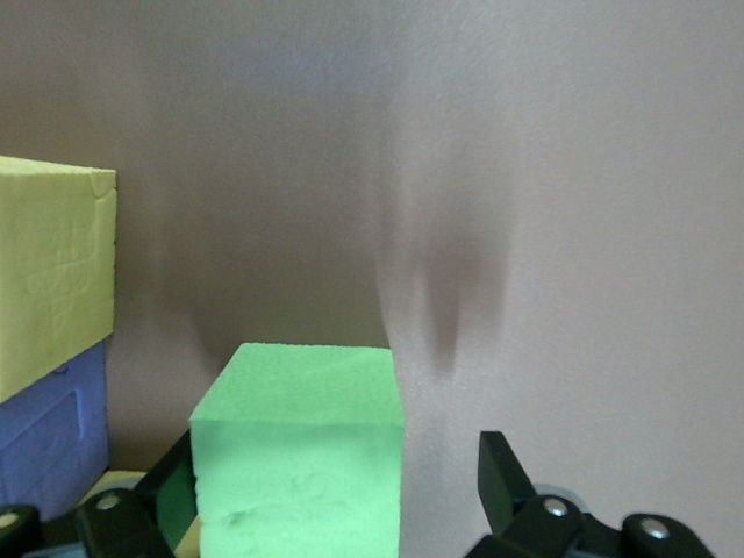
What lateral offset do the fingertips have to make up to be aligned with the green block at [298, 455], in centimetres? 1.1 cm left.
